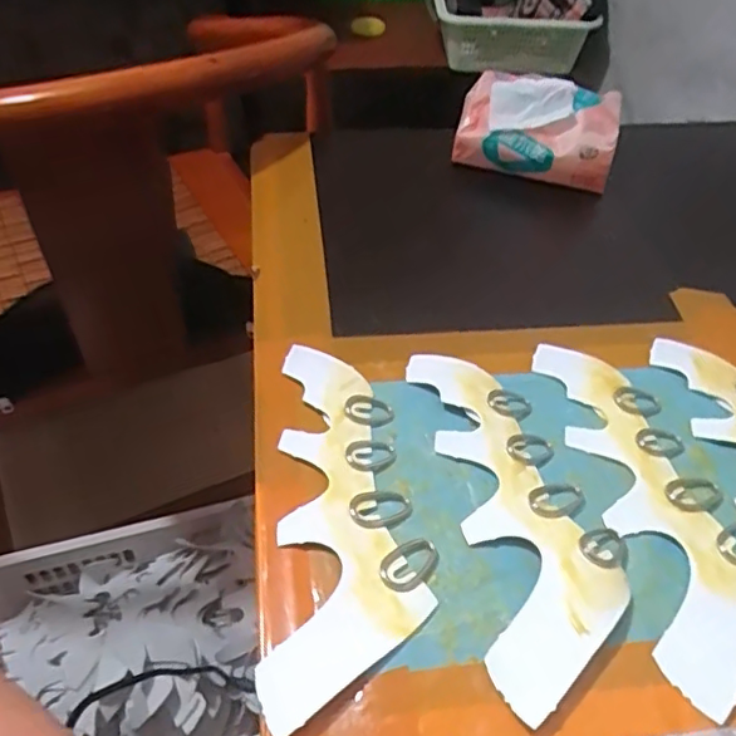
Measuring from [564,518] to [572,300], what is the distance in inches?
12.10

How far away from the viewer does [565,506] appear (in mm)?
378

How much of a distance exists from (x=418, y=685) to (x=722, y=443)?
23.2cm

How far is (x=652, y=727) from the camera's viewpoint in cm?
30.1

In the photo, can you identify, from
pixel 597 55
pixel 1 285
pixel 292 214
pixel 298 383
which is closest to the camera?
pixel 298 383

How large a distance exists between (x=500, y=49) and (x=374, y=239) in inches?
25.82

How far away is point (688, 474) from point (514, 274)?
12.62 inches

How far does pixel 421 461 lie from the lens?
1.299 ft

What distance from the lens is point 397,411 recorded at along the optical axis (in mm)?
418

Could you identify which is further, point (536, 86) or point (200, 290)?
point (200, 290)

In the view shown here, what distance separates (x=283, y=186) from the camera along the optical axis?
0.607 meters

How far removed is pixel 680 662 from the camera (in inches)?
12.56

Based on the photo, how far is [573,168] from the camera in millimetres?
584

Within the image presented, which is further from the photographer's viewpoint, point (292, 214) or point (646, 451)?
point (292, 214)

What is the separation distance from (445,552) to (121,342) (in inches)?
28.61

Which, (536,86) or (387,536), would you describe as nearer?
(387,536)

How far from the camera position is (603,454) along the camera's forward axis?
402mm

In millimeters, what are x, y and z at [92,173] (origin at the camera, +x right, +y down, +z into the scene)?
(-276, -195, 703)

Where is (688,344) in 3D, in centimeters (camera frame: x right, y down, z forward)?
(21.2, -1.5, 46.4)

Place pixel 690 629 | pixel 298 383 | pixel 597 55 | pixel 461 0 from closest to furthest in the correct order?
pixel 690 629 → pixel 298 383 → pixel 597 55 → pixel 461 0

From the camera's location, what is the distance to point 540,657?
0.310m

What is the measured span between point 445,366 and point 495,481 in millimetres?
86

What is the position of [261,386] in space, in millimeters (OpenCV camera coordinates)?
(-67, 11, 440)
